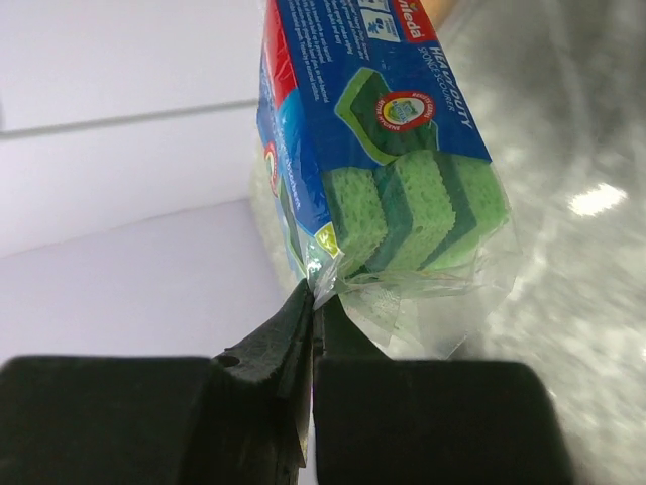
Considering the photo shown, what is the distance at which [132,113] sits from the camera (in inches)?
19.90

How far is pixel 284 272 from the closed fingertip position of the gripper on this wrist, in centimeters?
62.1

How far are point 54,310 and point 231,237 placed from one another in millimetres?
361

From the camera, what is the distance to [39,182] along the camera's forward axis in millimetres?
566

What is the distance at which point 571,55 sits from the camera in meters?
0.170

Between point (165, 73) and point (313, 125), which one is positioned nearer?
point (313, 125)

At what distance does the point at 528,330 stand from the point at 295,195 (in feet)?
0.624

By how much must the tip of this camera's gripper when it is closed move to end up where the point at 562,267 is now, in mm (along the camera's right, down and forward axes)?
(125, -5, 54)

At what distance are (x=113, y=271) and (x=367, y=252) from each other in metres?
0.818

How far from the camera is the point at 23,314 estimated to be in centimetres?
72.8

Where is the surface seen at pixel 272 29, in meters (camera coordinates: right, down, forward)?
(-0.019, -0.067, 0.125)

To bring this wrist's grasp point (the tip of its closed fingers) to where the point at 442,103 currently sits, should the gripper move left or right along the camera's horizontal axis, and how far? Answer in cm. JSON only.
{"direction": "right", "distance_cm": 4.0}

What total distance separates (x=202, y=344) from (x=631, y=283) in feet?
2.486

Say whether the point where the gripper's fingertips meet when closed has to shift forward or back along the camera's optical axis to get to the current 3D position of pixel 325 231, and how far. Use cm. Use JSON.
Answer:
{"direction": "back", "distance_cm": 4.4}

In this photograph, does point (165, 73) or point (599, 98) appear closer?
point (599, 98)

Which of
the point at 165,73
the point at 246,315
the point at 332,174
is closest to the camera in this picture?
the point at 332,174

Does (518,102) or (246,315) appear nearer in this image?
(518,102)

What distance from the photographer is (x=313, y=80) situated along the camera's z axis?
0.116 meters

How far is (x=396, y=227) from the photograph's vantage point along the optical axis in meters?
0.105

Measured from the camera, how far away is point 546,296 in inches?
8.55

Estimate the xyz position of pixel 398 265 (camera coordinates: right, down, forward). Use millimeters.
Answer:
(21, 8, 123)

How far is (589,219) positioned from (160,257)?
80.2cm

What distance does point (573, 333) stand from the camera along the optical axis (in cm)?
20.8

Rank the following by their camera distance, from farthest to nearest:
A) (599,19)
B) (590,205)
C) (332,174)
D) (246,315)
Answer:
(246,315)
(590,205)
(599,19)
(332,174)

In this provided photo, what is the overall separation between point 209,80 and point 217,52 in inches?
1.90

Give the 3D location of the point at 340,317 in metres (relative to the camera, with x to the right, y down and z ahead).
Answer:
(0.003, 0.020, 0.104)

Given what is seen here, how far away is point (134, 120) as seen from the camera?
52.0cm
